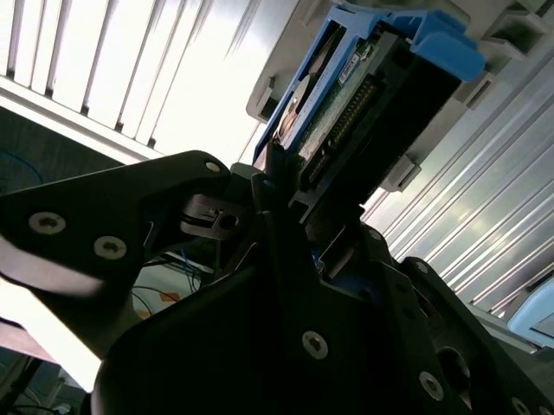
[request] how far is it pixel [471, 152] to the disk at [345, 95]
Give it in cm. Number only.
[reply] 34.0
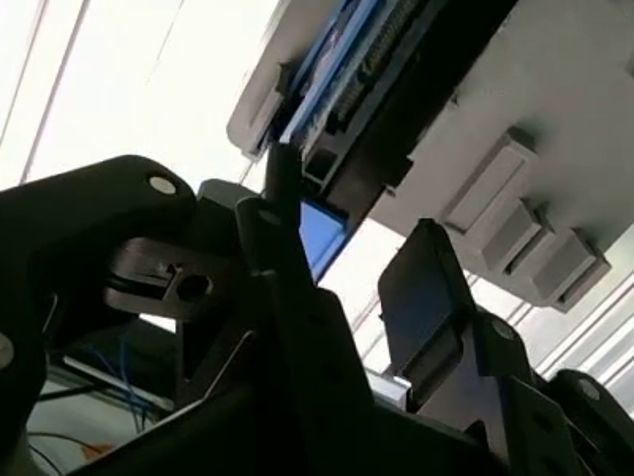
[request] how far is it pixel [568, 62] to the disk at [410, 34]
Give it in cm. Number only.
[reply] 17.6
